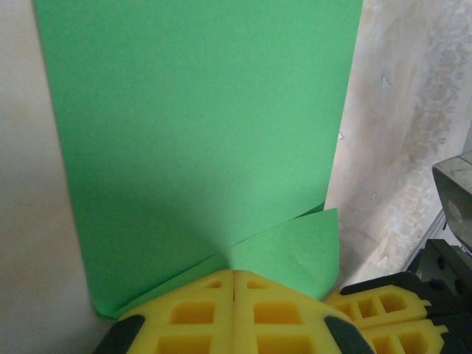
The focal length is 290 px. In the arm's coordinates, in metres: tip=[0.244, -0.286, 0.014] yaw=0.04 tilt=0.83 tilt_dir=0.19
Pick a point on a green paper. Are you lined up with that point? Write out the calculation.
Green paper: pixel (296, 254)
Spot straight below the gripper: (227, 281)
Error right in the image ≈ 0.034 m
Error up in the image ≈ -0.003 m
Image right, in the arm's axes = (cos(yaw), sin(yaw)) = (cos(0.04), sin(0.04)) = (0.999, 0.040)
Image up, in the arm's axes = (-sin(yaw), cos(yaw)) = (-0.040, 0.999)
Move = error right × image right + error up × image up = 0.034 × (0.999, 0.040) + (-0.003) × (-0.040, 0.999) = (0.034, -0.002) m
Target = tip + move = (0.244, -0.286) + (0.034, -0.002) = (0.278, -0.288) m
Length of the move = √(0.034² + (-0.002)²) = 0.034 m
Lined up (within 0.02 m)? 0.034 ≥ 0.02, so no
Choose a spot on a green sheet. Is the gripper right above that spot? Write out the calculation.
Green sheet: pixel (199, 108)
Spot straight below the gripper: (227, 281)
Error right in the image ≈ -0.011 m
Error up in the image ≈ 0.056 m
Image right, in the arm's axes = (cos(yaw), sin(yaw)) = (cos(0.04), sin(0.04)) = (0.999, 0.040)
Image up, in the arm's axes = (-sin(yaw), cos(yaw)) = (-0.040, 0.999)
Move = error right × image right + error up × image up = -0.011 × (0.999, 0.040) + 0.056 × (-0.040, 0.999) = (-0.013, 0.056) m
Target = tip + move = (0.244, -0.286) + (-0.013, 0.056) = (0.231, -0.230) m
Length of the move = √((-0.013)² + 0.056²) = 0.057 m
Lined up (within 0.02 m)? 0.057 ≥ 0.02, so no
